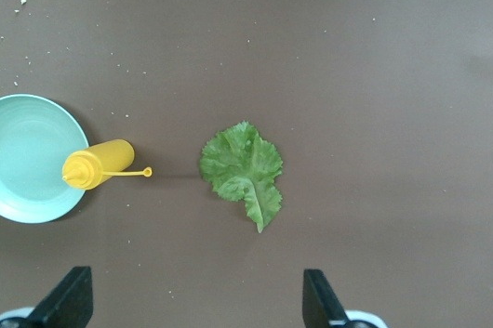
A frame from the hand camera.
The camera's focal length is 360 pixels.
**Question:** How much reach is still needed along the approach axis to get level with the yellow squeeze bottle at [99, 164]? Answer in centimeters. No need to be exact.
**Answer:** That'd be 25 cm.

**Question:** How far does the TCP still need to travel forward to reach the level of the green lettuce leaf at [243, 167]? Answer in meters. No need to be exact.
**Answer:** 0.39 m ahead.

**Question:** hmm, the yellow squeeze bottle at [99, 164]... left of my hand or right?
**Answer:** Confirmed: left.

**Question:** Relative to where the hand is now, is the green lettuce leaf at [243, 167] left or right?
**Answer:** My answer: right.

